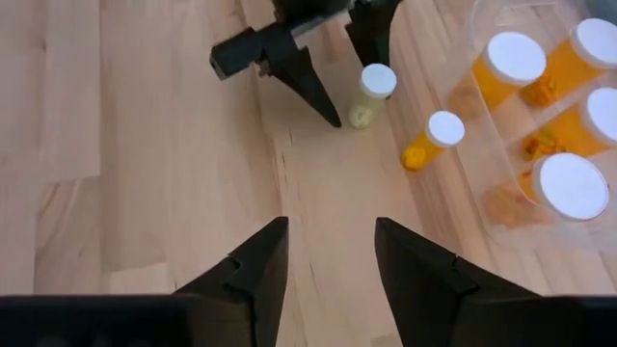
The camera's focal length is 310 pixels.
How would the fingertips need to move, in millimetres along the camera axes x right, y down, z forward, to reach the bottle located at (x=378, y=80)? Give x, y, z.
[42, -88, 119]

